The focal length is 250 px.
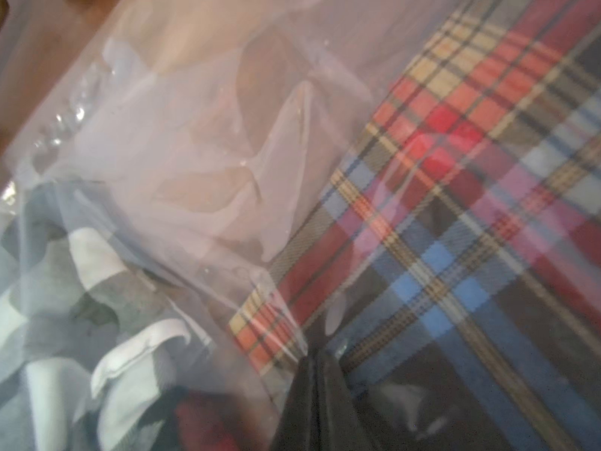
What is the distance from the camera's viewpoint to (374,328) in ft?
0.293

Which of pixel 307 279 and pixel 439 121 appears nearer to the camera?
pixel 439 121

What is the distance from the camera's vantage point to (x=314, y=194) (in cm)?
11.1

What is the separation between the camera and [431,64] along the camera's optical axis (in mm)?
87

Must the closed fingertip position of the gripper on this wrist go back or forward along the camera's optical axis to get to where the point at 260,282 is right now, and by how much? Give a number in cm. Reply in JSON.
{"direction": "forward", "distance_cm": 2.2}

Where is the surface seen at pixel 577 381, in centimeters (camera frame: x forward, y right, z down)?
(6.4, 7.1, 3.7)

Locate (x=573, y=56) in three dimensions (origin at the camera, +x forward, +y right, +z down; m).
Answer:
(0.068, 0.074, -0.043)

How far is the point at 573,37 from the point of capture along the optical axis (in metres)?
0.068

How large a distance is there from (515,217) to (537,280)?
0.66 inches

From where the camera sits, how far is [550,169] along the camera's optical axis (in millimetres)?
68

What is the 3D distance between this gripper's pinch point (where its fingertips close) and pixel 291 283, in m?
0.031

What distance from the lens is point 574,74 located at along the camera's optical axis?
0.222 ft

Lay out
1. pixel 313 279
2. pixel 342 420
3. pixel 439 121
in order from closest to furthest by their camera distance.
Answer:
1. pixel 342 420
2. pixel 439 121
3. pixel 313 279

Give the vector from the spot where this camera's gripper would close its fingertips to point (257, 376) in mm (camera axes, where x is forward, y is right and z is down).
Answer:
(15, -20, 11)

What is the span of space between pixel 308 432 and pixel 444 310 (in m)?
0.052

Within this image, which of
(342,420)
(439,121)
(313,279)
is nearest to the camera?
(342,420)

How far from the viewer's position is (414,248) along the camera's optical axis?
0.278 ft

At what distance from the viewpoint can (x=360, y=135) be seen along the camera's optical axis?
3.83 inches

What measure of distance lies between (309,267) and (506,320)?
0.213 ft

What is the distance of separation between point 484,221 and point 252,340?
3.87 inches

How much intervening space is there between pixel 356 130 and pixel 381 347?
0.077 meters

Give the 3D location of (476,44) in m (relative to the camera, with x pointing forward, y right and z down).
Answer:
(0.081, 0.057, -0.055)

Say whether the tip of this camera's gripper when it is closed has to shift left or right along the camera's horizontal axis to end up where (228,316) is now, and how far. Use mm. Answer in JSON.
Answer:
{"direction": "left", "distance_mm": 36}

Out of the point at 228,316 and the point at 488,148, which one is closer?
the point at 488,148

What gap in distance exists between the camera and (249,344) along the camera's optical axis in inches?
4.44

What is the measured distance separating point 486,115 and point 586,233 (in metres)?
0.039
